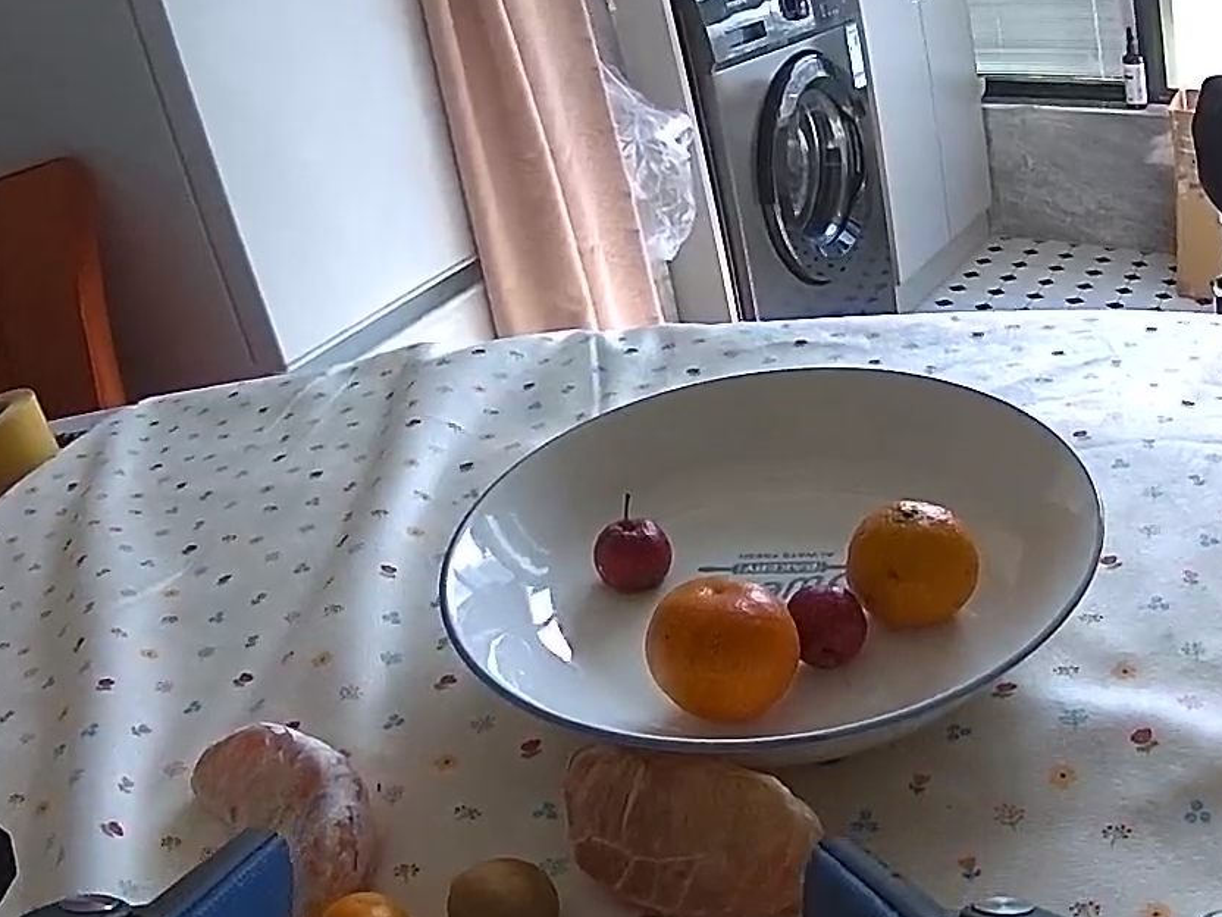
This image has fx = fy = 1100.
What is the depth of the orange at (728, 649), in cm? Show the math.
Physical span ≈ 4.3 cm
Endpoints: (645, 649), (798, 649)
Apparent span = 798 − 645 = 153 px
Depth = focal length × physical span ÷ apparent span = 1100 × 4.3 ÷ 153 = 30.9 cm
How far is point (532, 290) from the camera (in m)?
1.379
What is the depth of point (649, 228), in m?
1.528
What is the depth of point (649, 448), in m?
0.414
